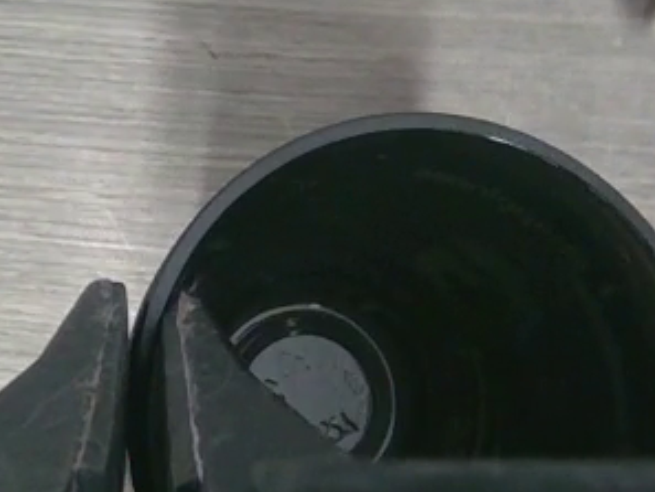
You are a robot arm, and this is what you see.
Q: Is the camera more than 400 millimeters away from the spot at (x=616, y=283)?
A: no
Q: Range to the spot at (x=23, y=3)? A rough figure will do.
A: 23 centimeters
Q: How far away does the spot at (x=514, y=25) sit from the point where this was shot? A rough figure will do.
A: 25 centimeters
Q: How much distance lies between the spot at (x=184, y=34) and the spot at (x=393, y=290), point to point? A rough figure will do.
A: 8 centimeters
